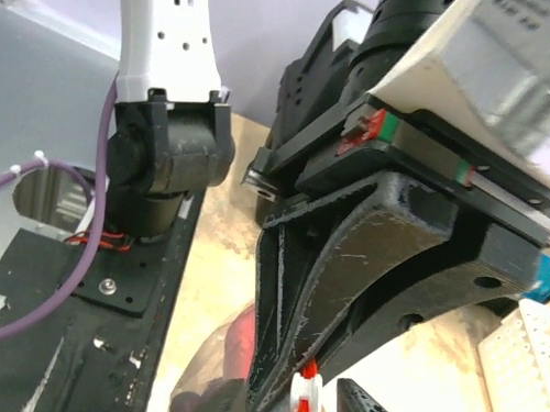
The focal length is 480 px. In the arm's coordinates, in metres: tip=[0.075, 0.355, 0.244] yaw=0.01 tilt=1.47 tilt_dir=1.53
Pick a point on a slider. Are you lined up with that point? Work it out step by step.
Slider: at (306, 386)
Spot straight below the gripper: (290, 385)
Offset right in the image ~ 0.017 m
Offset up in the image ~ 0.014 m
Image right, in the arm's axes = (cos(yaw), sin(yaw)) = (cos(0.01), sin(0.01)) = (1.000, 0.010)
Image up, in the arm's axes = (-sin(yaw), cos(yaw)) = (-0.010, 1.000)
Move = offset right * image right + offset up * image up = 0.017 * (1.000, 0.010) + 0.014 * (-0.010, 1.000) = (0.017, 0.014) m
New position = tip + move = (0.075, 0.355) + (0.017, 0.014) = (0.092, 0.369) m
Length of the move = sqrt(0.017**2 + 0.014**2) = 0.022 m
Lined up (within 0.02 m)? 0.022 >= 0.02, so no
